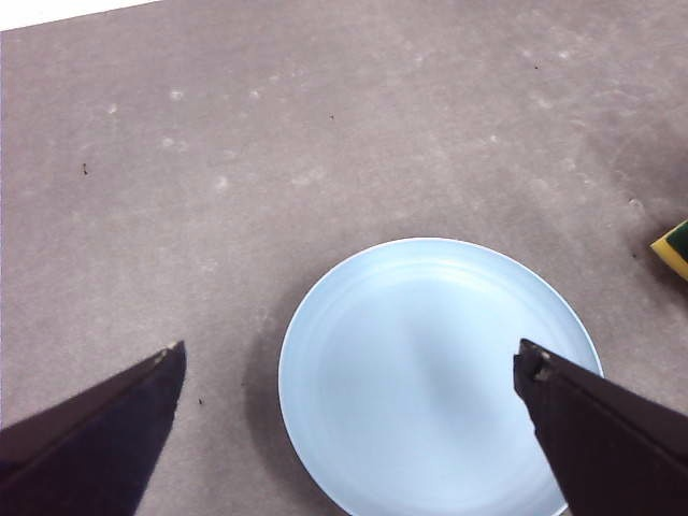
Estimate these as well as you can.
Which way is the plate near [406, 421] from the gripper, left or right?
right
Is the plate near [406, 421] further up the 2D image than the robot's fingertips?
no
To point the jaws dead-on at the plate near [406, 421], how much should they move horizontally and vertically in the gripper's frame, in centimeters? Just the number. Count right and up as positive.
3.5, -13.7
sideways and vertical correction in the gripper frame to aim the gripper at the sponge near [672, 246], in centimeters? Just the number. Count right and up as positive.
24.0, -4.8
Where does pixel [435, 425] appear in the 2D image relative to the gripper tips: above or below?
below
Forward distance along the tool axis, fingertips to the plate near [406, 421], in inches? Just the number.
5.6
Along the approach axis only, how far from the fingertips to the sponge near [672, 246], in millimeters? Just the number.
232
